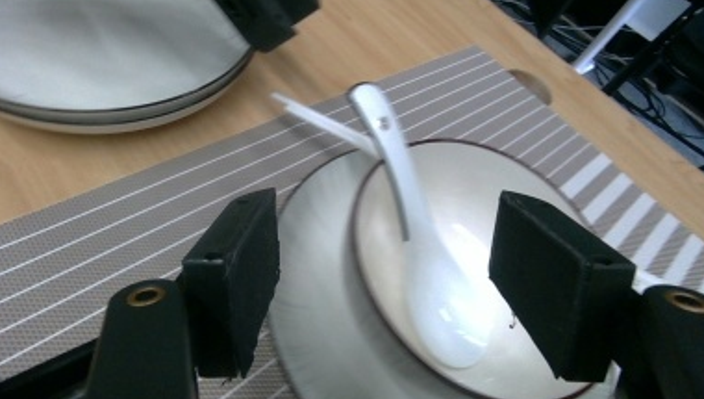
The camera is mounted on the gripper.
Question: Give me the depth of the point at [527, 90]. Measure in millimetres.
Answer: 371 mm

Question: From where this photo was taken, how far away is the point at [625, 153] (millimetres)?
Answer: 357 mm

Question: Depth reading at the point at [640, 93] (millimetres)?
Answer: 1704 mm

